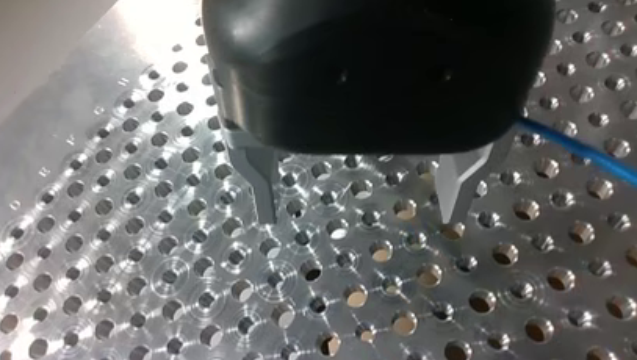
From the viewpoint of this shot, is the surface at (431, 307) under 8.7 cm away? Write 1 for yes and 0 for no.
0
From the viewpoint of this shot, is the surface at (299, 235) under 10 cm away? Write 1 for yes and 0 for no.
0
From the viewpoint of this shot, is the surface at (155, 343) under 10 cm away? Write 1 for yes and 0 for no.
0
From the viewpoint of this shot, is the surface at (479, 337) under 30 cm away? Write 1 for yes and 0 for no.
1
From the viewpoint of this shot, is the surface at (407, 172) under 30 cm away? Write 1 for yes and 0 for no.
1
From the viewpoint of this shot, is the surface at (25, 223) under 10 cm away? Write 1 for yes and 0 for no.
0
